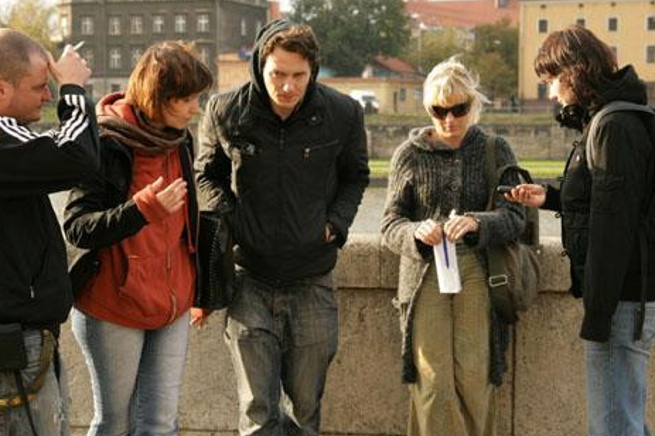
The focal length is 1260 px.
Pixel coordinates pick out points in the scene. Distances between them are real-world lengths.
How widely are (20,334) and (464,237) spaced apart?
1.48 meters

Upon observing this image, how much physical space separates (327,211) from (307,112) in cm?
32

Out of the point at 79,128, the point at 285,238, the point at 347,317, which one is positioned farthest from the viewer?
the point at 347,317

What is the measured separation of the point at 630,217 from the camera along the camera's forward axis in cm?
359

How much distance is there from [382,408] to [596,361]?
1.13 meters

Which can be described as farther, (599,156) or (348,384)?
(348,384)

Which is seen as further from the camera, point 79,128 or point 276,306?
point 276,306

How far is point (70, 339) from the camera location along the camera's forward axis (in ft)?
15.3

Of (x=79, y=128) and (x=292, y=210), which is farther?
(x=292, y=210)

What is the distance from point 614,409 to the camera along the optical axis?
374 centimetres

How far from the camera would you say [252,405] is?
13.0 ft

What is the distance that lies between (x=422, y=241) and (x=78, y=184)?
1.16 m

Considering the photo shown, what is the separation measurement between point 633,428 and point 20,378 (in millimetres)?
1777

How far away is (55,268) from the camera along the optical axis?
3.26m

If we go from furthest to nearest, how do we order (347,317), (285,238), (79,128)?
(347,317) → (285,238) → (79,128)

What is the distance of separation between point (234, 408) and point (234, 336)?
79cm

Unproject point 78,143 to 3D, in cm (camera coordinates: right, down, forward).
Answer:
(-63, -19, 319)

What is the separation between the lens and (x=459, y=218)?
12.9ft

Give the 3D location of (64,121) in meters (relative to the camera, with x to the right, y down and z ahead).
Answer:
(-0.68, -0.25, 3.25)

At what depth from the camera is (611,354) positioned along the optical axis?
3718mm

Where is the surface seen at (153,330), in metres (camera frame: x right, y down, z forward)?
(-0.51, 0.33, 3.72)

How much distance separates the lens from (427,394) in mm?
4070

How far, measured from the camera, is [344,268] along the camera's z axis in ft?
14.9
